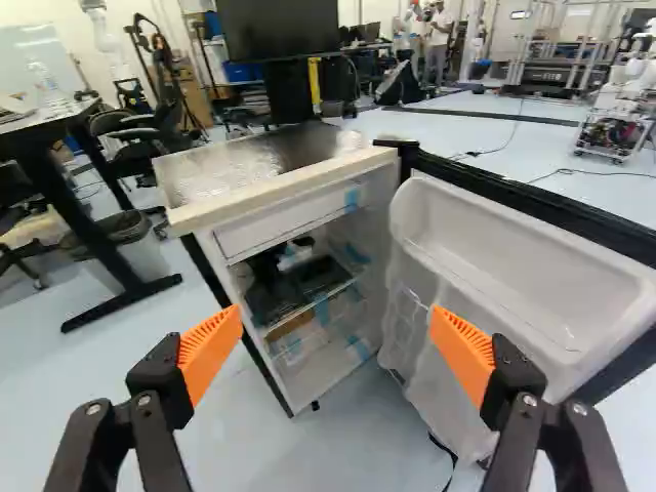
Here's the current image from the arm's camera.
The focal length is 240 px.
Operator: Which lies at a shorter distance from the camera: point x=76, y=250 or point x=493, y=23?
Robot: It looks like point x=76, y=250 is nearer.
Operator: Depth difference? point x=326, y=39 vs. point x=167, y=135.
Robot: It's 1.88 m deeper.
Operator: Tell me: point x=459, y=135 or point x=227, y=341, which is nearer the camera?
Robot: Point x=227, y=341 is closer to the camera.
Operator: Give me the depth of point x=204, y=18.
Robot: I'd say 3.24 m.
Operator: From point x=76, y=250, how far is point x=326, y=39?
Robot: About 3.75 m, straight-line.
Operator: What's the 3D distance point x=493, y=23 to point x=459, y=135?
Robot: The distance is about 6.33 m.
